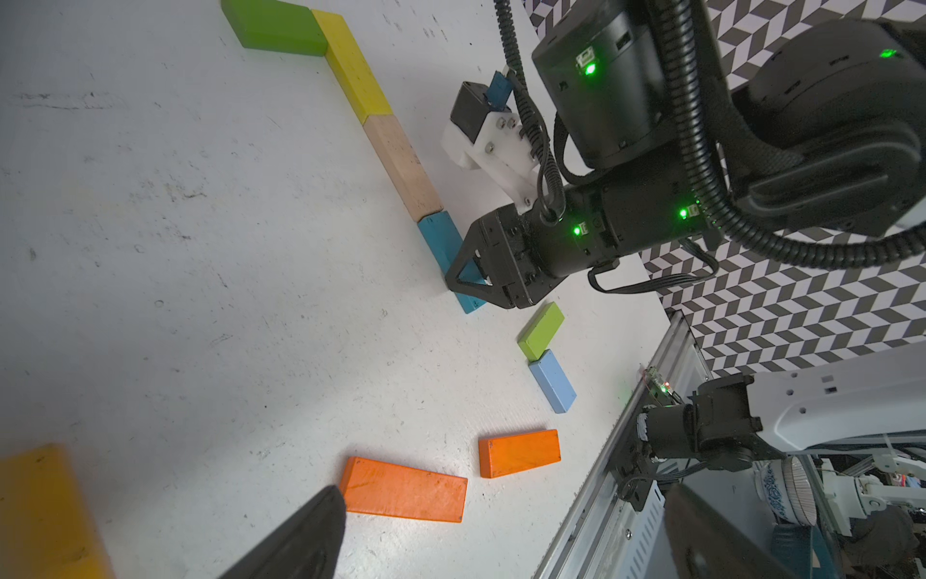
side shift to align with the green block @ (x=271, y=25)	Left: 0.163 m.
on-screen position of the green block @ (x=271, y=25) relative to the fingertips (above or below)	Above.
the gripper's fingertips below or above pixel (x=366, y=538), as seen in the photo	Above.
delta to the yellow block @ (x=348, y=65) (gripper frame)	Left: 0.121 m / up: 0.137 m / forward: 0.279 m.
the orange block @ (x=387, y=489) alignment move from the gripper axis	Left: 0.067 m / down: 0.108 m.
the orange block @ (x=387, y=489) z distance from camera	0.213 m.
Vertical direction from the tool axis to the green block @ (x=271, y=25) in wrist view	Up.
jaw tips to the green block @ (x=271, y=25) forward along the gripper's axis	0.245 m.
